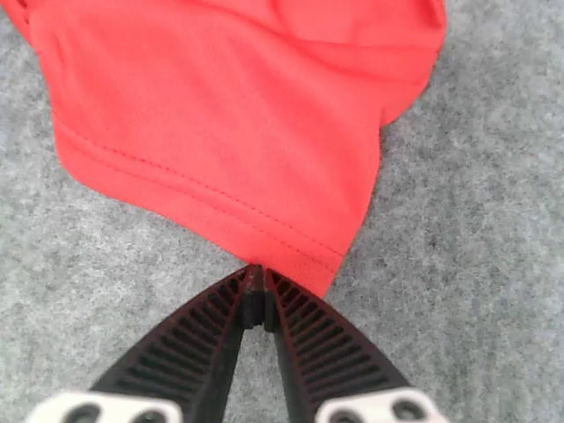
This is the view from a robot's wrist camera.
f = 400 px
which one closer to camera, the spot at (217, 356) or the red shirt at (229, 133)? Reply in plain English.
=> When the spot at (217, 356) and the red shirt at (229, 133) are compared by distance to the camera, the closer is the spot at (217, 356).
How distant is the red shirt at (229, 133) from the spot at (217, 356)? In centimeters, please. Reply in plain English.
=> The distance from the spot at (217, 356) to the red shirt at (229, 133) is 7.6 cm.
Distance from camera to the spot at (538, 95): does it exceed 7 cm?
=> Yes
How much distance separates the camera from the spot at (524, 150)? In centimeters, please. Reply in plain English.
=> The estimated depth of the spot at (524, 150) from the camera is 14.6 cm.
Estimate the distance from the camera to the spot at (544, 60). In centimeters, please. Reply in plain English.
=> Along the camera's viewing axis, the spot at (544, 60) is 14.9 cm out.
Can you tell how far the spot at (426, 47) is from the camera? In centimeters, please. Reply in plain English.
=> From the viewpoint of this photo, the spot at (426, 47) is 14.4 cm away.
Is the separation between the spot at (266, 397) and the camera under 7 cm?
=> No
